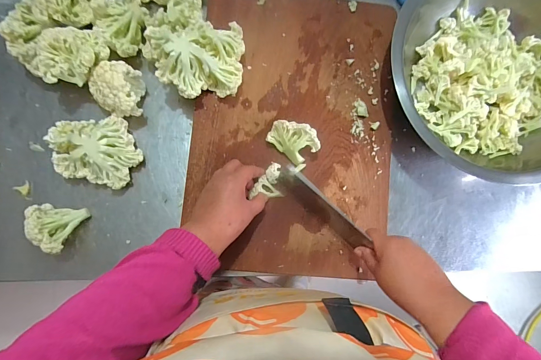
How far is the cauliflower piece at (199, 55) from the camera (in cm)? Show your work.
Opposite edges: (142, 48), (244, 48)
Physical span: about 15.7 cm
Apparent span = 244 - 142 = 102 px
Focal length: about 320 px
Distance = focal length * physical span / apparent span = 320 * 15.7 / 102 = 49.3 cm
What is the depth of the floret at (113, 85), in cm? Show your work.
Opposite edges: (88, 88), (146, 89)
Physical span: about 9.1 cm
Apparent span = sqrt((146 - 88)^2 + (89 - 88)^2) = 58 px
Distance = focal length * physical span / apparent span = 320 * 9.1 / 58 = 50.2 cm
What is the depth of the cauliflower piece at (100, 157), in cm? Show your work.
Opposite edges: (51, 154), (143, 155)
Physical span: about 14.3 cm
Apparent span = sqrt((143 - 51)^2 + (155 - 154)^2) = 92 px
Distance = focal length * physical span / apparent span = 320 * 14.3 / 92 = 49.7 cm
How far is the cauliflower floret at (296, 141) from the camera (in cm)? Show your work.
Opposite edges: (276, 120), (315, 152)
Physical span: about 7.9 cm
Apparent span = sqrt((315 - 276)^2 + (152 - 120)^2) = 50 px
Distance = focal length * physical span / apparent span = 320 * 7.9 / 50 = 50.6 cm
